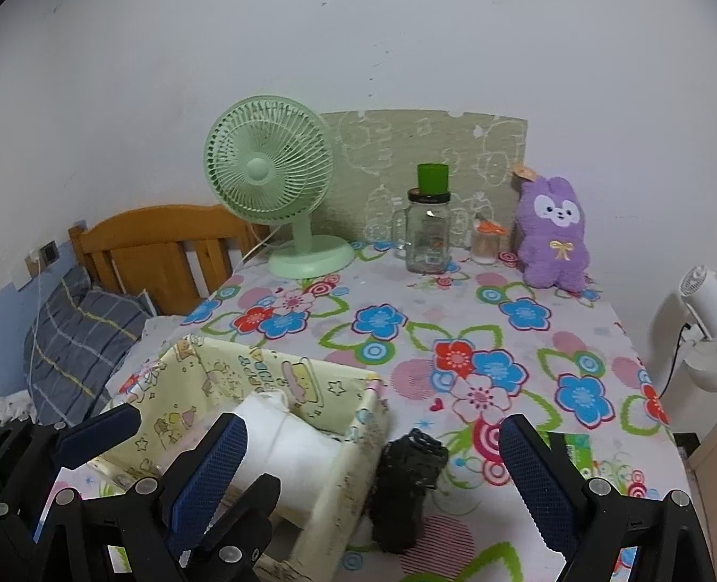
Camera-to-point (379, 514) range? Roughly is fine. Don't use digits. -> Two hundred millimetres.
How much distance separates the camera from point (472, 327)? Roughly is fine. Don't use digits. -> Four hundred twenty-seven millimetres.
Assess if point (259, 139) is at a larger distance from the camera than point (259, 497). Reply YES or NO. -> YES.
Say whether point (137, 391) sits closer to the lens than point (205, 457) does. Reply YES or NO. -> NO.
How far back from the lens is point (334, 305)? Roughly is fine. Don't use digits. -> Five hundred one millimetres.
